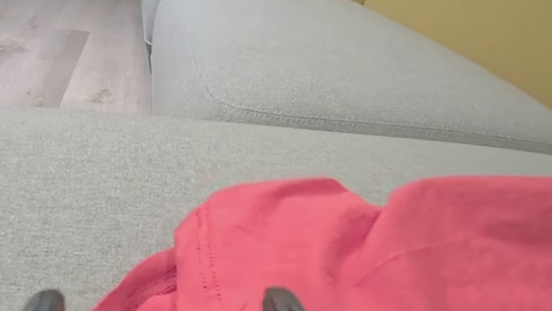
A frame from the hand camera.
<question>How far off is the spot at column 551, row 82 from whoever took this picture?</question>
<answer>approx. 94.5 centimeters</answer>
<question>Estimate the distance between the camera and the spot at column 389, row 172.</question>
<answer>approx. 39.3 centimeters</answer>
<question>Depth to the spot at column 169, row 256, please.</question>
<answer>approx. 21.5 centimeters</answer>
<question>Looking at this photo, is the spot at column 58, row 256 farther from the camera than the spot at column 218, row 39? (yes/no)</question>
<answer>no</answer>
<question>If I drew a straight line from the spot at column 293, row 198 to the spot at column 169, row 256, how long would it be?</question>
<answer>approx. 6.2 centimeters</answer>
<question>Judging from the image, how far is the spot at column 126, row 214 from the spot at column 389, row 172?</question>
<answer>approx. 20.2 centimeters</answer>
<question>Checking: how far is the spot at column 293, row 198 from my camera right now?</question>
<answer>approx. 23.8 centimeters</answer>
